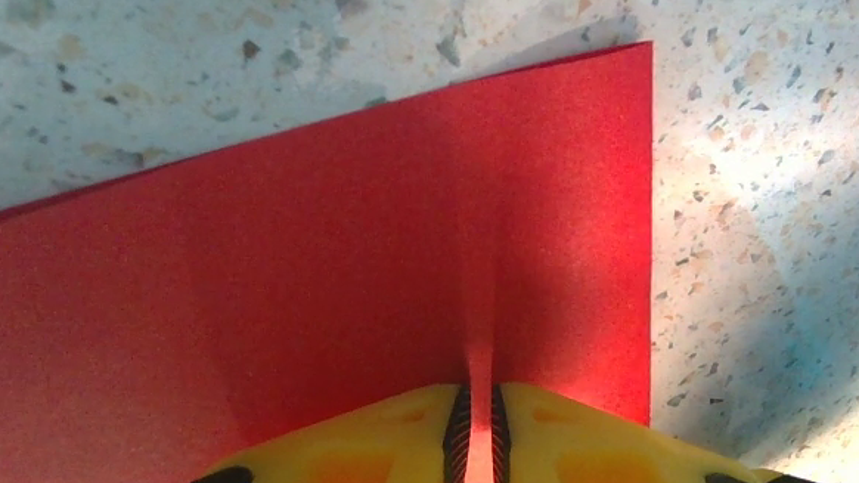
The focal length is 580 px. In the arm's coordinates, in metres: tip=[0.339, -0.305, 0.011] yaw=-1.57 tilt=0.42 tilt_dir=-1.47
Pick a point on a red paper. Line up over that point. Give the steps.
Red paper: pixel (208, 305)
Going straight down, the gripper lands at: (477, 408)
Offset right in the image ~ -0.035 m
Offset up in the image ~ 0.030 m
Image right, in the arm's axes = (cos(yaw), sin(yaw)) = (cos(-1.57), sin(-1.57)) = (0.001, -1.000)
Image up, in the arm's axes = (-sin(yaw), cos(yaw)) = (1.000, 0.001)
Move = offset right * image right + offset up * image up = -0.035 * (0.001, -1.000) + 0.030 * (1.000, 0.001) = (0.030, 0.035) m
New position = tip + move = (0.339, -0.305) + (0.030, 0.035) = (0.369, -0.270) m
Distance to move = sqrt(0.030**2 + 0.035**2) = 0.046 m
Lined up already (within 0.02 m)? 0.046 >= 0.02, so no
